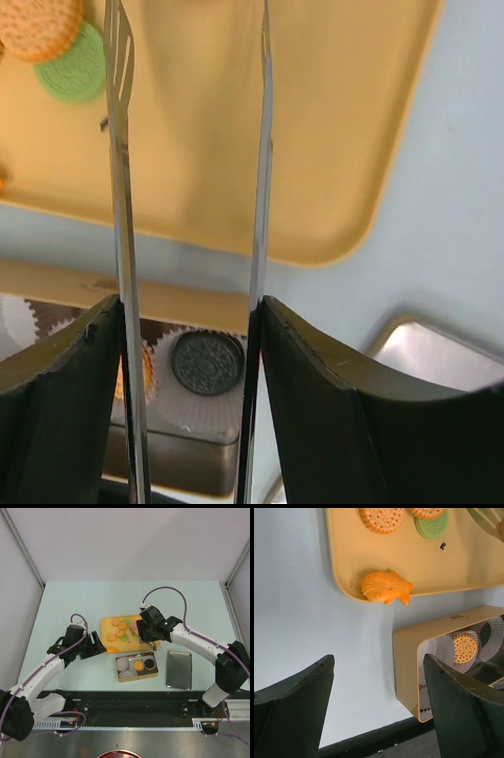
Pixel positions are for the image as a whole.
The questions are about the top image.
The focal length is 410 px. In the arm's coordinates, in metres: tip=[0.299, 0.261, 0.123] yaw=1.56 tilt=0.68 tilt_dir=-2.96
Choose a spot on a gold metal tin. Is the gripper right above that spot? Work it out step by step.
Gold metal tin: at (32, 278)
Going straight down, the gripper lands at: (217, 247)
Error right in the image ≈ -0.110 m
Error up in the image ≈ -0.018 m
Image right, in the arm's axes = (cos(yaw), sin(yaw)) = (cos(1.56), sin(1.56)) = (0.011, 1.000)
Image up, in the arm's axes = (-sin(yaw), cos(yaw)) = (-1.000, 0.011)
Move = error right · image right + error up · image up = -0.110 · (0.011, 1.000) + (-0.018) · (-1.000, 0.011) = (0.017, -0.110) m
Target = tip + move = (0.299, 0.261) + (0.017, -0.110) = (0.316, 0.151) m
Distance to move = √(0.017² + (-0.110)²) = 0.111 m
Lined up (within 0.02 m)? 0.111 ≥ 0.02, so no
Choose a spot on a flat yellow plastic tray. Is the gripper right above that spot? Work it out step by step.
Flat yellow plastic tray: at (305, 126)
Going straight down, the gripper lands at: (217, 247)
Error right in the image ≈ 0.047 m
Error up in the image ≈ 0.068 m
Image right, in the arm's axes = (cos(yaw), sin(yaw)) = (cos(1.56), sin(1.56)) = (0.011, 1.000)
Image up, in the arm's axes = (-sin(yaw), cos(yaw)) = (-1.000, 0.011)
Move = error right · image right + error up · image up = 0.047 · (0.011, 1.000) + 0.068 · (-1.000, 0.011) = (-0.067, 0.048) m
Target = tip + move = (0.299, 0.261) + (-0.067, 0.048) = (0.232, 0.309) m
Distance to move = √((-0.067)² + 0.048²) = 0.082 m
Lined up (within 0.02 m)? 0.082 ≥ 0.02, so no
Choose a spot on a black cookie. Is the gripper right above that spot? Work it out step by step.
Black cookie: at (207, 361)
Going straight down, the gripper lands at: (217, 247)
Error right in the image ≈ -0.006 m
Error up in the image ≈ -0.071 m
Image right, in the arm's axes = (cos(yaw), sin(yaw)) = (cos(1.56), sin(1.56)) = (0.011, 1.000)
Image up, in the arm's axes = (-sin(yaw), cos(yaw)) = (-1.000, 0.011)
Move = error right · image right + error up · image up = -0.006 · (0.011, 1.000) + (-0.071) · (-1.000, 0.011) = (0.071, -0.007) m
Target = tip + move = (0.299, 0.261) + (0.071, -0.007) = (0.370, 0.254) m
Distance to move = √(0.071² + (-0.007)²) = 0.071 m
Lined up (within 0.02 m)? 0.071 ≥ 0.02, so no
